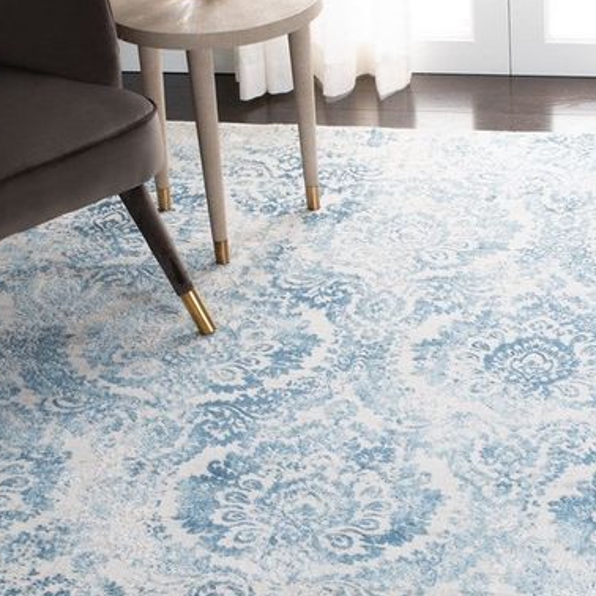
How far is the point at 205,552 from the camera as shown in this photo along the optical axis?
2716 mm

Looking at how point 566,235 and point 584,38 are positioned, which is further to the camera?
point 584,38

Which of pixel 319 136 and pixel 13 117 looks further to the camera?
pixel 319 136

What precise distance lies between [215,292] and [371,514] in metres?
0.81

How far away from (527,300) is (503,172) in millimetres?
554

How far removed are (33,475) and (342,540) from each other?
571 millimetres

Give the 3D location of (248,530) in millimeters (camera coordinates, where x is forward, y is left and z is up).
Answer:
(2757, 80, -373)

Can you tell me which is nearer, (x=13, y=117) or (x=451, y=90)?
(x=13, y=117)

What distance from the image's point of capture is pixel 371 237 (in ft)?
11.8

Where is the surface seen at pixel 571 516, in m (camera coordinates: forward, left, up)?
(2.73, -0.43, -0.35)

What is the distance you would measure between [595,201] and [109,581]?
148cm

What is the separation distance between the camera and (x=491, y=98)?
417 cm

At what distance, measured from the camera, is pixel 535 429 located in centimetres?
294

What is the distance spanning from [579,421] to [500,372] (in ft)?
0.68

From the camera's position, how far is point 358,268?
3472 mm

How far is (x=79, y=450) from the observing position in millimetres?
2988

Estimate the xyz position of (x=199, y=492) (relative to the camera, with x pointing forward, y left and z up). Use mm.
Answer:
(2856, 164, -323)

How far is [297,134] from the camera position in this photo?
4.05 meters

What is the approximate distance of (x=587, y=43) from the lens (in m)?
4.18

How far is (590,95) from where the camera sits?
4.14m

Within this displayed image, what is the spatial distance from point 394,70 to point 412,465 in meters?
1.54
